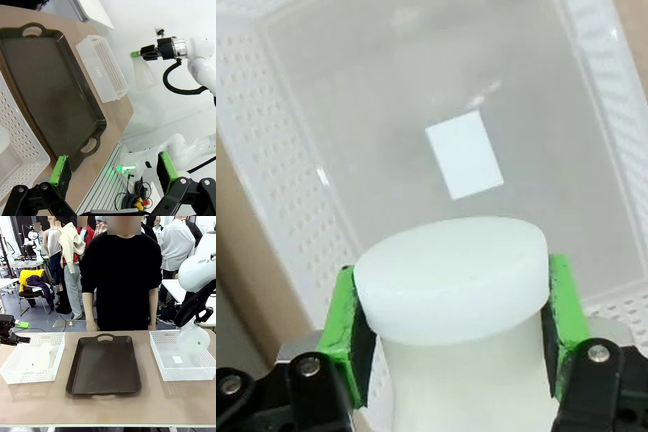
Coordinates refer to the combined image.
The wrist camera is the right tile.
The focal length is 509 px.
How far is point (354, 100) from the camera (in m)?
0.321
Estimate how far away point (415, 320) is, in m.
0.117
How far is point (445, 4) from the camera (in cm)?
30.0
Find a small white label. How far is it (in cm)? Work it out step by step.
Pixel: (463, 155)
Opposite edges: (451, 120), (477, 192)
Apparent size = √((477 - 451)² + (192 - 120)²) = 77 px
Real size ≈ 5.0 cm
Depth = focal length × real size / apparent size = 509 × 5.0 / 77 = 33.1 cm
